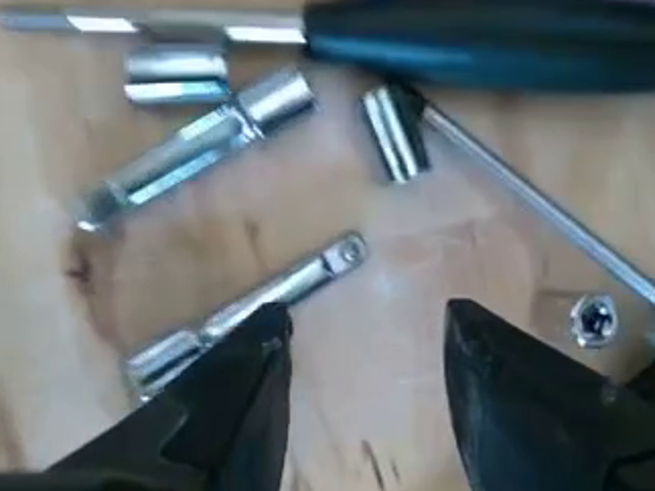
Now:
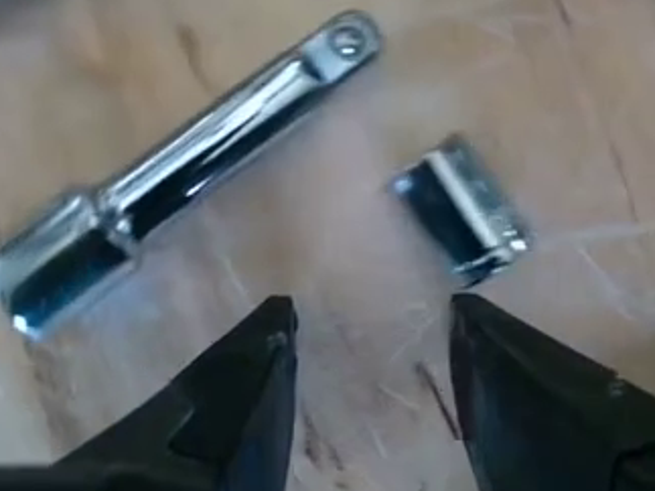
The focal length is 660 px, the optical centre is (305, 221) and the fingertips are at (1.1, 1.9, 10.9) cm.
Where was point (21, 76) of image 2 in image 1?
[146, 241]
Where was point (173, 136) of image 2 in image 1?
[240, 296]
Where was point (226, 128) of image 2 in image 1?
[272, 296]
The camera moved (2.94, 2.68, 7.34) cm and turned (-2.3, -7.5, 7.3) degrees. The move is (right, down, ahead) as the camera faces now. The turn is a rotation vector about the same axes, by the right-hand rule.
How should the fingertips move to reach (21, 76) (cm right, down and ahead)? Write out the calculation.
In image 1: (146, 241)
Lens distortion: small
With the camera's turn undone = (146, 241) rotated by (2.3, 7.5, -7.3) degrees = (237, 229)
Parallax in x = 237 - 21 = 216 px
Pixels from centre = 237 - 305 = -68 px
Depth = (focal length · move right - pixels from centre · move ahead) / parallax = (660 · 2.94 - (-68) · 7.34) / 216 = (1940.4 - (-499.12)) / 216 = 2439.52 / 216 = 11.3 cm
Right of the camera = (x - centre x) · depth / focal length = (21 - 305) · 11.3 / 660 = -4.9 cm
Down from the camera = (y - centre y) · depth / focal length = (76 - 221) · 11.3 / 660 = -2.5 cm
From the fingertips = (right, down, depth) - fingertips = (-4.9, -2.5, 11.3) - (1.1, 1.9, 10.9) = (-6.0, -4.4, 0.4) cm
Between the fingers? no
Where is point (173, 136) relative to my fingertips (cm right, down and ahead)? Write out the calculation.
In image 1: (240, 296)
Lens distortion: small
With the camera's turn undone = (240, 296) rotated by (2.3, 7.5, -7.3) degrees = (335, 271)
Parallax in x = 335 - 173 = 162 px
Pixels from centre = 335 - 305 = 30 px
Depth = (focal length · move right - pixels from centre · move ahead) / parallax = (660 · 2.94 - 30 · 7.34) / 162 = (1940.4 - 220.2) / 162 = 1720.2 / 162 = 10.6 cm
Right of the camera = (x - centre x) · depth / focal length = (173 - 305) · 10.6 / 660 = -2.1 cm
Down from the camera = (y - centre y) · depth / focal length = (136 - 221) · 10.6 / 660 = -1.4 cm
From the fingertips = (right, down, depth) - fingertips = (-2.1, -1.4, 10.6) - (1.1, 1.9, 10.9) = (-3.2, -3.3, -0.3) cm
Between the fingers? no
